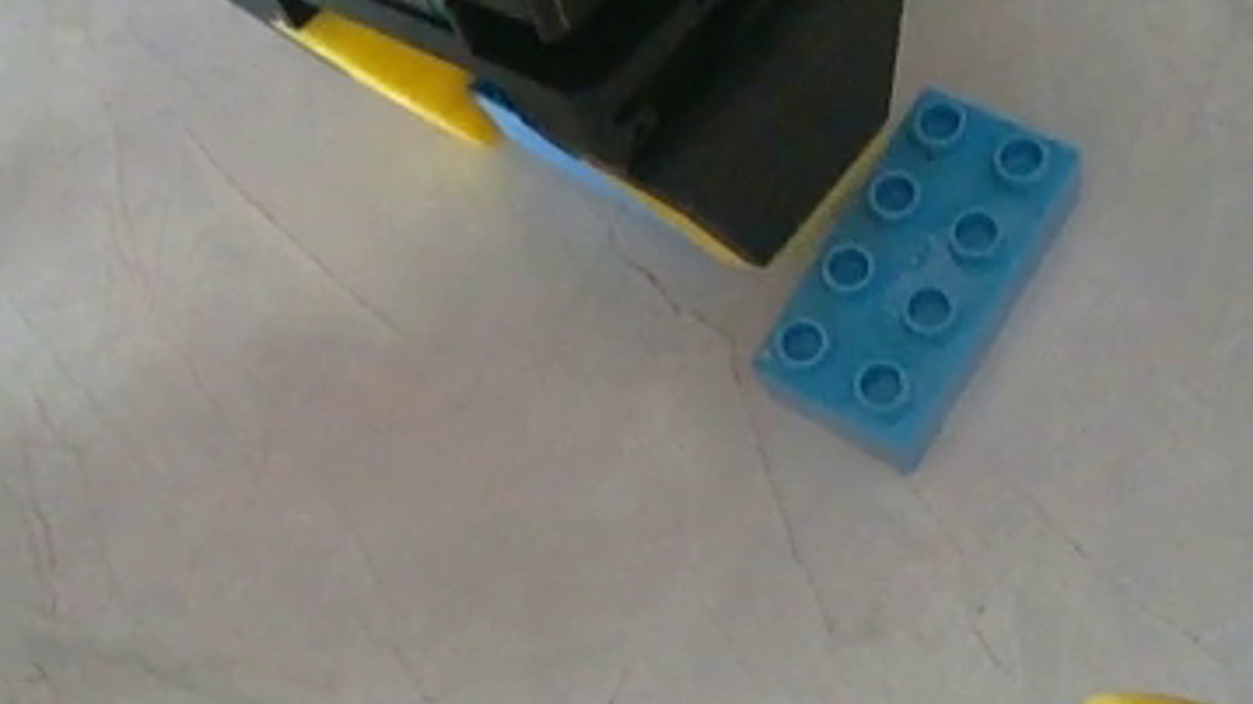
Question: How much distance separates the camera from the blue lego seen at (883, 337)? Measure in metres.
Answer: 0.244

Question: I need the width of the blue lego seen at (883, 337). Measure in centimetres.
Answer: 3.3

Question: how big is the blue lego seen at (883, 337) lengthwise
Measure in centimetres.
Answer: 6.4

